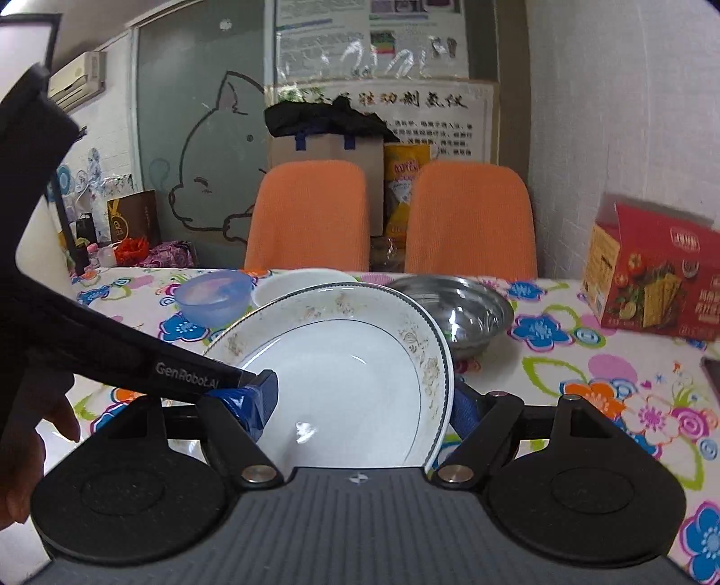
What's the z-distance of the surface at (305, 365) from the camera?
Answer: Approx. 6.6 inches.
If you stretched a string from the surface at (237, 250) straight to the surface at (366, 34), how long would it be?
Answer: Approx. 46.4 inches.
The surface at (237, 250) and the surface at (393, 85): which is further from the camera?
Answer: The surface at (237, 250).
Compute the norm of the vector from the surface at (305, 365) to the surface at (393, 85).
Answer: Approx. 51.7 inches.
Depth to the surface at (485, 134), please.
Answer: Approx. 46.3 inches.
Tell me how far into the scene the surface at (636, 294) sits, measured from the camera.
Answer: Approx. 12.3 inches.
